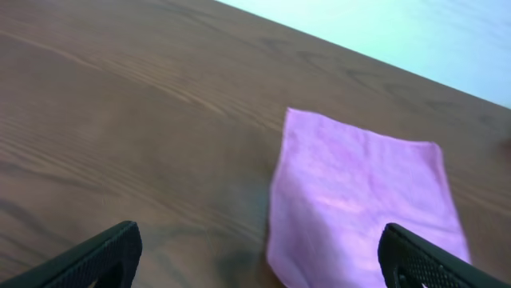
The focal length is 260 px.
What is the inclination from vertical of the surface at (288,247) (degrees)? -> 88 deg
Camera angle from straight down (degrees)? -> 38 deg
